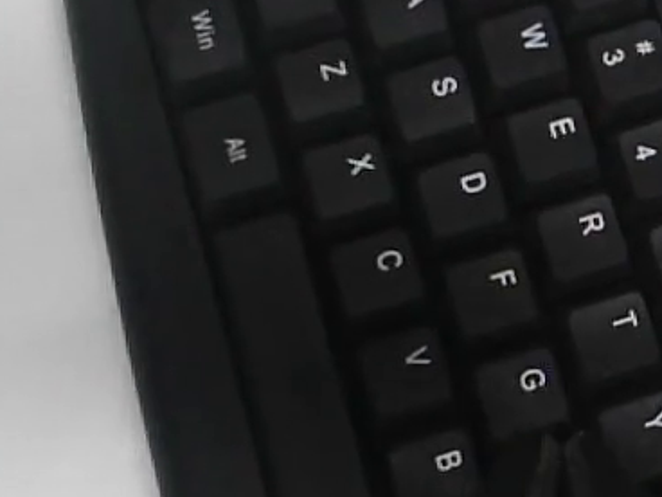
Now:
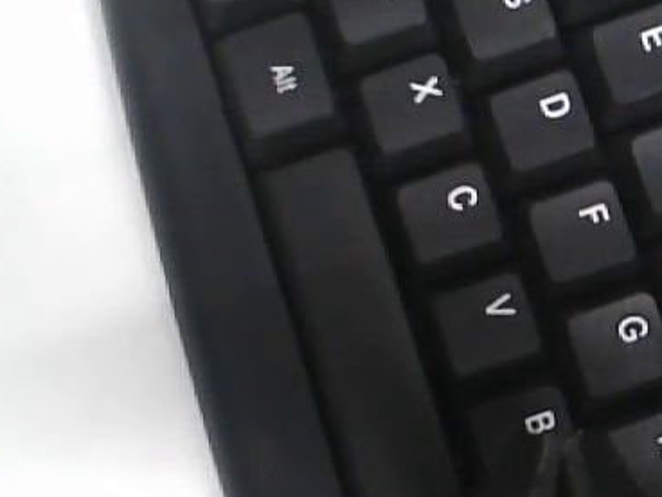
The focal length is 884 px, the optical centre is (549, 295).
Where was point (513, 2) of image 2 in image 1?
[440, 91]
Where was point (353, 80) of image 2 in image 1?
[297, 153]
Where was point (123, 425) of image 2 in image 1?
[78, 450]
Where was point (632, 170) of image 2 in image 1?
[537, 241]
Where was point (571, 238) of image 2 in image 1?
[482, 298]
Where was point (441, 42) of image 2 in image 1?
[376, 123]
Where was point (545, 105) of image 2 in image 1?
[465, 182]
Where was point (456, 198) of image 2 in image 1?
[383, 261]
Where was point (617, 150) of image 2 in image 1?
[525, 223]
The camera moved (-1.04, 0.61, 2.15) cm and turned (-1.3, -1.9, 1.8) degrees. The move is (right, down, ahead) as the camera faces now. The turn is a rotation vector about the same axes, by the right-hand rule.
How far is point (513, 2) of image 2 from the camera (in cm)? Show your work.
Match in image 1: (440, 91)
Lens distortion: small
Corrected for the turn = (440, 91) rotated by (1.3, 1.9, -1.8) degrees = (462, 74)
Parallax in y = 74 − 2 = 72 px
Pixels from centre = 74 − 295 = -221 px
Depth = (focal length × move down − pixels from centre × move ahead) ÷ parallax = (884 × 0.61 − (-221) × 2.15) ÷ 72 = (539.24 − (-475.15)) ÷ 72 = 1014.39 ÷ 72 = 14.1 cm
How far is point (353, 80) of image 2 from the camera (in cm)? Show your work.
Match in image 1: (297, 153)
Lens distortion: small
Corrected for the turn = (297, 153) rotated by (1.3, 1.9, -1.8) degrees = (323, 141)
Parallax in y = 141 − 80 = 61 px
Pixels from centre = 141 − 295 = -154 px
Depth = (focal length × move down − pixels from centre × move ahead) ÷ parallax = (884 × 0.61 − (-154) × 2.15) ÷ 61 = (539.24 − (-331.1)) ÷ 61 = 870.34 ÷ 61 = 14.3 cm
